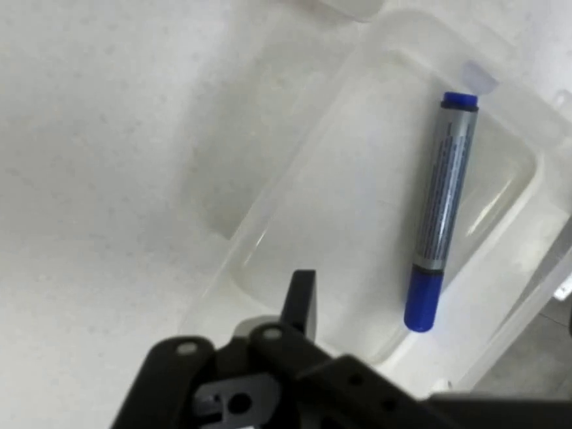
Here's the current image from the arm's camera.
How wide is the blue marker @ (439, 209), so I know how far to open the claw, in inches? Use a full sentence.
The blue marker @ (439, 209) is roughly 0.7 in across.

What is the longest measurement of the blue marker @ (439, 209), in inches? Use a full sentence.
Along its longest axis, the blue marker @ (439, 209) measures 5.1 in.

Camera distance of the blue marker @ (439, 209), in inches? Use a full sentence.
The blue marker @ (439, 209) is at a depth of 9.7 in.

